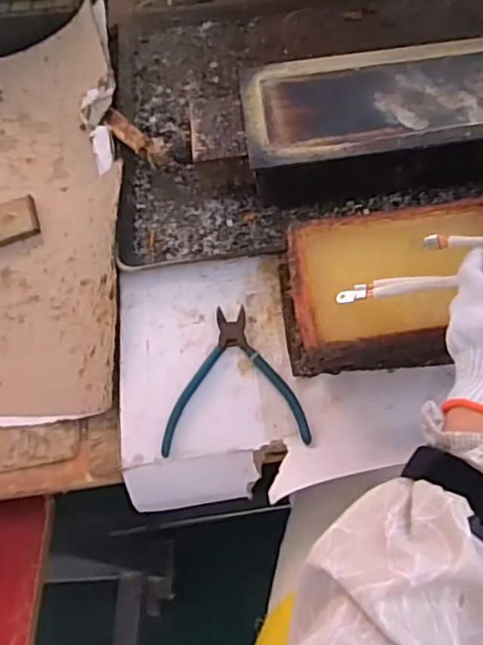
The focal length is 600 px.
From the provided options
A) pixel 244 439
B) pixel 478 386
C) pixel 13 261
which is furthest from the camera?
pixel 13 261

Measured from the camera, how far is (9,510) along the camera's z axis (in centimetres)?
63.3

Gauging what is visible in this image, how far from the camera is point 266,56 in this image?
0.747 metres

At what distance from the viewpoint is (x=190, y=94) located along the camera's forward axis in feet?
2.398

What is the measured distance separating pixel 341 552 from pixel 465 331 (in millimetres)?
153

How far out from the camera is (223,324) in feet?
1.940

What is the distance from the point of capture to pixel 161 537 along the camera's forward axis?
123.2 cm

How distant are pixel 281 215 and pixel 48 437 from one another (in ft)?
1.031

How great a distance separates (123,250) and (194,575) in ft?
2.693

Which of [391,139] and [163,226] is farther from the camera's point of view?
[163,226]

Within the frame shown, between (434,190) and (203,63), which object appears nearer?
(434,190)

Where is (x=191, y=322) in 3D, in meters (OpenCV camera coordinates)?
(-0.047, -0.002, 0.599)

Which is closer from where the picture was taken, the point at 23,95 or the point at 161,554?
the point at 23,95

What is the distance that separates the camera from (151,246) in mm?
642

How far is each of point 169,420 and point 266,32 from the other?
0.522m

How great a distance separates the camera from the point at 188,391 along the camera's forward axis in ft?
1.865

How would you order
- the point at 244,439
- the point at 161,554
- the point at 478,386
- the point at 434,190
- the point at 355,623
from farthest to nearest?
the point at 161,554
the point at 434,190
the point at 244,439
the point at 478,386
the point at 355,623

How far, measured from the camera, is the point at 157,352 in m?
0.592

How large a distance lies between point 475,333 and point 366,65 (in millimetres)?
374

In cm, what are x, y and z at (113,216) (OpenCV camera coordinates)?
(-13.1, -11.2, 63.7)

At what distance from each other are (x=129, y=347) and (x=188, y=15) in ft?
1.568

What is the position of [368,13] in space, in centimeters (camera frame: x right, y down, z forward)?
(16.9, -41.6, 75.2)

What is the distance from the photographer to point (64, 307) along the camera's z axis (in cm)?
65.3
